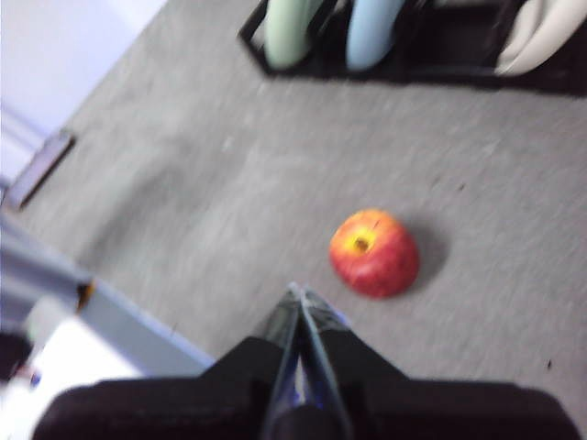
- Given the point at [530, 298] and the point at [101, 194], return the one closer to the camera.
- The point at [530, 298].
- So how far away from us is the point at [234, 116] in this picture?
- Approx. 596 millimeters.
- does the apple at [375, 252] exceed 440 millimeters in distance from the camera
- Nope.
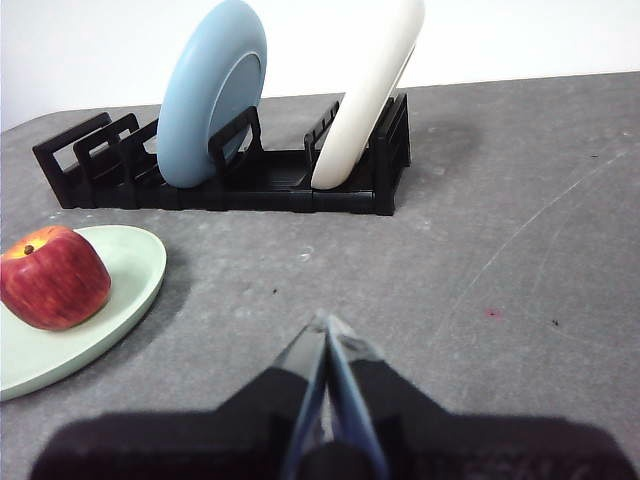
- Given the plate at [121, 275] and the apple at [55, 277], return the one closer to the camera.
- The apple.
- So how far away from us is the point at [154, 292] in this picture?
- Approx. 350 millimeters.
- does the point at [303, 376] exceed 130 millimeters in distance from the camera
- Nope.
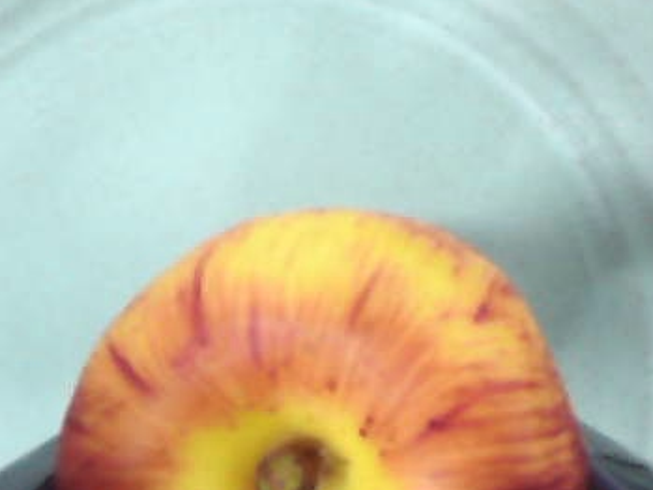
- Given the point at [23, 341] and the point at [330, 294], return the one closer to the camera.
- The point at [330, 294].
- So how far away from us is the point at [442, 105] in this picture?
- Approx. 169 millimeters.
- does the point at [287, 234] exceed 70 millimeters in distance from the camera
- Yep.
